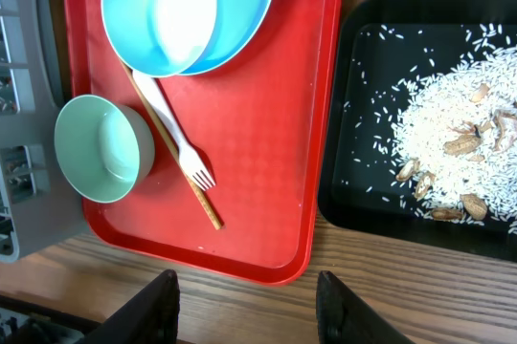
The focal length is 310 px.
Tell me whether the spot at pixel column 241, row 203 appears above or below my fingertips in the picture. In the picture, the spot at pixel column 241, row 203 is above the fingertips.
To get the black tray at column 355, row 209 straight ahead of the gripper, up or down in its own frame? Move the gripper down.
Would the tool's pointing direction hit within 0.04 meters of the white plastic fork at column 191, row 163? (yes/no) No.
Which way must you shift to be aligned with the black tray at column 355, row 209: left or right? Right, no doubt.
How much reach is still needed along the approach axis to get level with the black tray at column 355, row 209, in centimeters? 19 centimeters or so.
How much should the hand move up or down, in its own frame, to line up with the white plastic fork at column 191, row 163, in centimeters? Go 6 centimeters down.
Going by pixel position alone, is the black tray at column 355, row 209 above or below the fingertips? The black tray at column 355, row 209 appears above the fingertips in the picture.
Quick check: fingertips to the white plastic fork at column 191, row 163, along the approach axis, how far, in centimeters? Around 25 centimeters forward.
